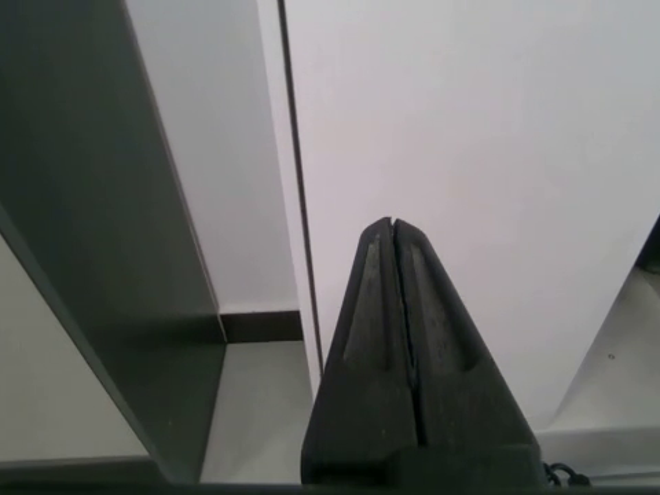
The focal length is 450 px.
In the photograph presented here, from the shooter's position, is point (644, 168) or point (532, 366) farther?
point (532, 366)

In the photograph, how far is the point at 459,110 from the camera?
8.65 inches

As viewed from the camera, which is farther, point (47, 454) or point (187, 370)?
point (187, 370)

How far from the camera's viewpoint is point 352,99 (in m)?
0.216

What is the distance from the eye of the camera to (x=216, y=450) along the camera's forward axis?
1.873 feet

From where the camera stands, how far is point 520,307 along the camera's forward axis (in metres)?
0.312

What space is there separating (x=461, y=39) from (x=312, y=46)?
2.56 inches

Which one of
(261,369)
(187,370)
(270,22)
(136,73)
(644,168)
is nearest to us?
(270,22)

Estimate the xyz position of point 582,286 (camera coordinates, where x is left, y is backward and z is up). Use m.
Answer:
(-0.170, -0.300, -0.026)

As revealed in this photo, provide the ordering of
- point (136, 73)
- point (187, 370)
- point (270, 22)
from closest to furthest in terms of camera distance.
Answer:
1. point (270, 22)
2. point (136, 73)
3. point (187, 370)

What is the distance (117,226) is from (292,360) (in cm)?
34.6

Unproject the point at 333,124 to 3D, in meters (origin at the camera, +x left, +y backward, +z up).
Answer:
(-0.002, -0.224, 0.060)

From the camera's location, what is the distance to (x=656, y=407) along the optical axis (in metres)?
0.438

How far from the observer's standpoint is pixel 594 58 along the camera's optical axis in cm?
20.4

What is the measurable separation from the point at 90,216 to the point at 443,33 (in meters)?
0.275

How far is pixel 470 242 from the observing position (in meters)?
0.274

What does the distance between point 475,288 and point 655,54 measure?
0.159 meters

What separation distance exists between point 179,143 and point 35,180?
0.214 meters

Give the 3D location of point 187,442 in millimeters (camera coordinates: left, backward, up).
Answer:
(157, -516, -216)

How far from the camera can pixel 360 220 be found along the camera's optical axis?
0.262 meters

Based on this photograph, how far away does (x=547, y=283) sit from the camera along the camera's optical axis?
298mm

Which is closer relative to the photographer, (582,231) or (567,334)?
(582,231)

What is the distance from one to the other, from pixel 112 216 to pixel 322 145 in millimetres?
220
